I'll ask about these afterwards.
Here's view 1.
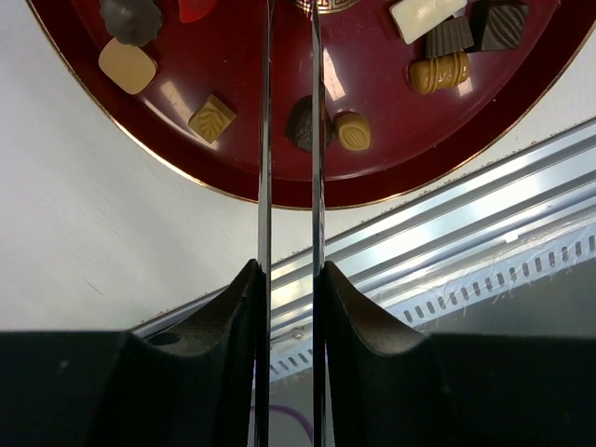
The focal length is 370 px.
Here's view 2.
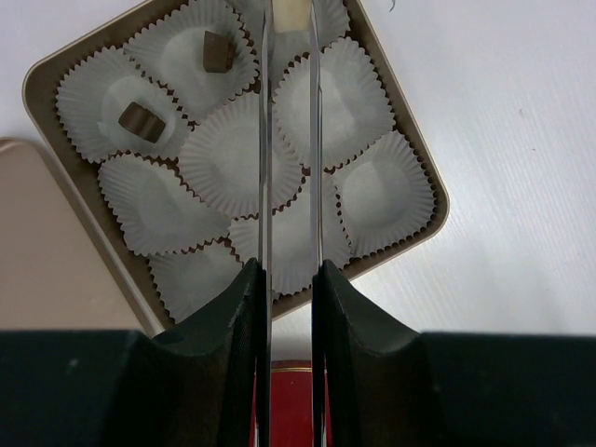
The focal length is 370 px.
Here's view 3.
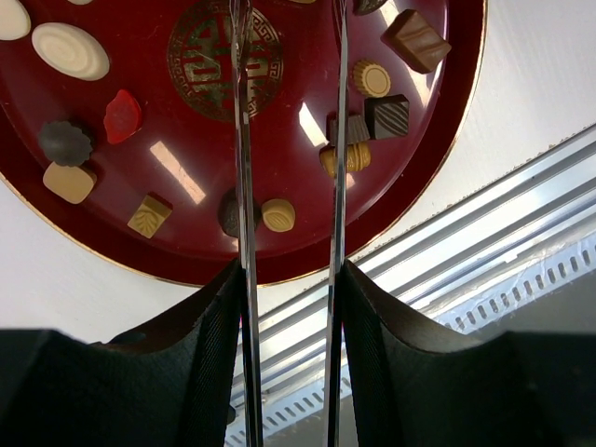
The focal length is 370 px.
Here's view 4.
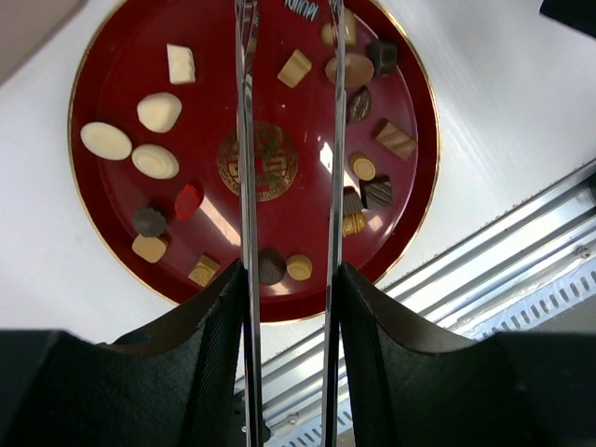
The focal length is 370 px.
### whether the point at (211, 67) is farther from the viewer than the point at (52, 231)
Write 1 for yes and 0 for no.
0

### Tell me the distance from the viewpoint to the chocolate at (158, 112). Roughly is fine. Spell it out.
eleven inches

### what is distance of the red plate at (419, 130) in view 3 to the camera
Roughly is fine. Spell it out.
ten inches

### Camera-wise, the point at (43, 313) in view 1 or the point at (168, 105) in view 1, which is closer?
the point at (168, 105) in view 1

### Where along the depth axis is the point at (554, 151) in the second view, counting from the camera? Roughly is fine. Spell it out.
ten inches

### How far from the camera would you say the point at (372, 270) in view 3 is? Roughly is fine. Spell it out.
twelve inches

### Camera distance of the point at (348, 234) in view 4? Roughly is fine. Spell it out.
thirteen inches

